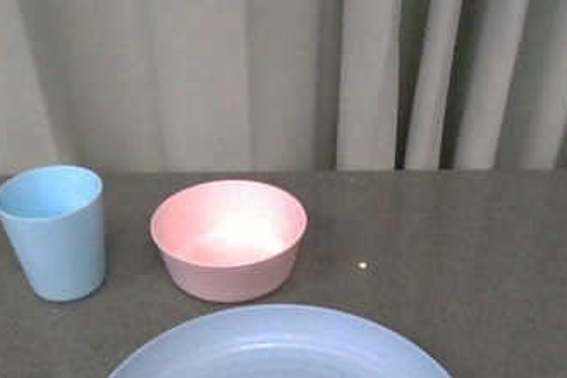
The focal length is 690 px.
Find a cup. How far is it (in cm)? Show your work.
Position in the image: (52, 253)
Endpoints: (46, 167), (53, 300)
Size in pixels = √((53 − 46)² + (300 − 167)²) = 133 px
Actual size ≈ 10.0 cm
Depth = focal length × actual size / size in pixels = 690 × 10.0 / 133 = 51.9 cm
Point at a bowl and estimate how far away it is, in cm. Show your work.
Position in the image: (227, 236)
Endpoints: (155, 240), (299, 240)
Size in pixels = 299 − 155 = 144 px
Actual size ≈ 10.9 cm
Depth = focal length × actual size / size in pixels = 690 × 10.9 / 144 = 52.2 cm
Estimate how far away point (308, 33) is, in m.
0.607
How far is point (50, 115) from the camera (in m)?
0.635
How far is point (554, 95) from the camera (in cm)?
63.6
